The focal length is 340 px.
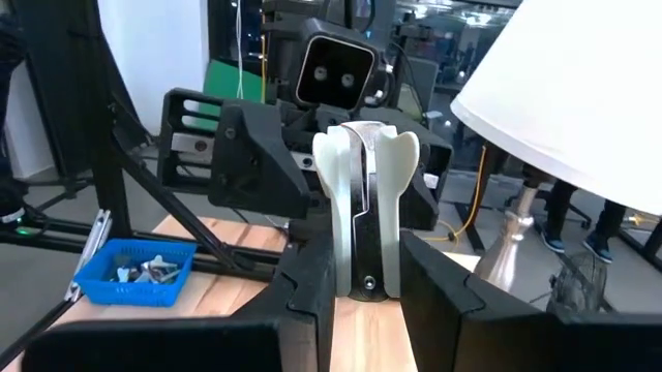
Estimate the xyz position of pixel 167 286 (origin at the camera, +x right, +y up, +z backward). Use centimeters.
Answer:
(-27.1, -15.9, -52.7)

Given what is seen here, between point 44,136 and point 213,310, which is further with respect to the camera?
point 44,136

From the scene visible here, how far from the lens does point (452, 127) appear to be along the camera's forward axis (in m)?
3.716

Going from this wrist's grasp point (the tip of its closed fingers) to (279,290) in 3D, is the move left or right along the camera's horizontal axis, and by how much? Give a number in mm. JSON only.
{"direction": "left", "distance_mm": 22}

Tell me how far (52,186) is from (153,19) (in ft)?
5.458

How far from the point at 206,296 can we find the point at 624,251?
10.950ft

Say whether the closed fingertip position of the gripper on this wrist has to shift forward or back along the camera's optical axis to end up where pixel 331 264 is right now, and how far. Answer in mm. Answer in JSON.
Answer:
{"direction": "back", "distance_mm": 26}

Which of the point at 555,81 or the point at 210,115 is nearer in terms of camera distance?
the point at 210,115

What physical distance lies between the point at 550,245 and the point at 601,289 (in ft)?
3.811

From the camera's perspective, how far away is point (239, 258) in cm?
63.3

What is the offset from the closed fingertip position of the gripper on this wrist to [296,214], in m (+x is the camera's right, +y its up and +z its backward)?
(-0.027, 0.007, -0.027)

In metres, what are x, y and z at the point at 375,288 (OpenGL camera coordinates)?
(0.011, -0.030, -0.097)

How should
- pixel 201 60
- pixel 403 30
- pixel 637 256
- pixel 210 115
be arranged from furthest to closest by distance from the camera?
pixel 201 60
pixel 637 256
pixel 403 30
pixel 210 115

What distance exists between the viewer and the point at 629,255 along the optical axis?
2651mm

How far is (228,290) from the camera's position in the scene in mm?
599

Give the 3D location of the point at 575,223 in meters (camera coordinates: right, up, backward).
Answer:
(2.110, -0.330, -2.934)

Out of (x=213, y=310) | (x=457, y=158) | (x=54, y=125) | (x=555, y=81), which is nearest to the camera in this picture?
(x=555, y=81)

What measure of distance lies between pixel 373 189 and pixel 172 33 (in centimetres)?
365.3

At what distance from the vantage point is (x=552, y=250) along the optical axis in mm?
2475

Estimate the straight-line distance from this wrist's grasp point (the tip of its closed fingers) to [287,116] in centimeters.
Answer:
13.1

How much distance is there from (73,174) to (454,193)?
10.726 feet

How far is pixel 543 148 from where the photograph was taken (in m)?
0.324

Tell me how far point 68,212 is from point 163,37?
5.853ft

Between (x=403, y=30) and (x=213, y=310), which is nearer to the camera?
(x=213, y=310)

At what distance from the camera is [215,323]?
1.38 inches

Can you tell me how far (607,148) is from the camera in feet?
0.999

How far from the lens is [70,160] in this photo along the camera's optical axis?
255.5 cm
